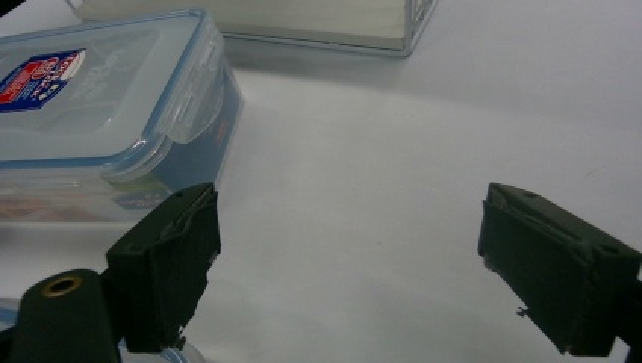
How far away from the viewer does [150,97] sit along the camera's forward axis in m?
0.17

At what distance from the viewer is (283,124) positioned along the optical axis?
0.23 meters

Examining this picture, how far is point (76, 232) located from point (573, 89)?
32.3 centimetres

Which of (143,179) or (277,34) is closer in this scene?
(143,179)

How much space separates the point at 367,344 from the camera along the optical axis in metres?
0.14

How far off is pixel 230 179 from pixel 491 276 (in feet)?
0.51

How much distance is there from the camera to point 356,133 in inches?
8.28

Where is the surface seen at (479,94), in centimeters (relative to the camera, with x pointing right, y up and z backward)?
(10.2, 5.5, -21.0)

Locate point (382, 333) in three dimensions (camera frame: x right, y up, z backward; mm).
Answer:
(27, -67, -145)

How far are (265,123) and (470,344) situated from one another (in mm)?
177

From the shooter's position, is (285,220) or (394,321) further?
(285,220)

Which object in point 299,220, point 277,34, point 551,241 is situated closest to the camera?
point 551,241

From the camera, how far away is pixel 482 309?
14.2cm

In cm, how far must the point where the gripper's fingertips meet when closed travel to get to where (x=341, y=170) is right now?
8.6

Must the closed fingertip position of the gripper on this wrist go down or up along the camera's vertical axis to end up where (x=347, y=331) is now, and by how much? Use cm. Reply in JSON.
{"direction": "down", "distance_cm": 6.1}

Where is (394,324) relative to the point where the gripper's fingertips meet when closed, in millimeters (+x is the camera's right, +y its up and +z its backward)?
(24, -57, -33)

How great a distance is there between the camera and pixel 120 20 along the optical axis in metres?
0.21

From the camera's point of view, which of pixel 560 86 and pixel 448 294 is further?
pixel 560 86

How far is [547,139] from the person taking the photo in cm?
18.3

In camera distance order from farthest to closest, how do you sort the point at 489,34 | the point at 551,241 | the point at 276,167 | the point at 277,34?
1. the point at 277,34
2. the point at 489,34
3. the point at 276,167
4. the point at 551,241

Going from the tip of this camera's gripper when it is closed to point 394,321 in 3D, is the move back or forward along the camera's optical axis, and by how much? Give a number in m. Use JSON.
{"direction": "forward", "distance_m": 0.034}

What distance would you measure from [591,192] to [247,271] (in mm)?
178

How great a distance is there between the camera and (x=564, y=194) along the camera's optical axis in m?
0.16

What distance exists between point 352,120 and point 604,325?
17.2 cm

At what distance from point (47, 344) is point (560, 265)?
92mm

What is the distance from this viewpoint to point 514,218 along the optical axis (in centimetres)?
7.8

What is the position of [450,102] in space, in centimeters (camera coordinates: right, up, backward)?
(8.3, 5.1, -21.0)
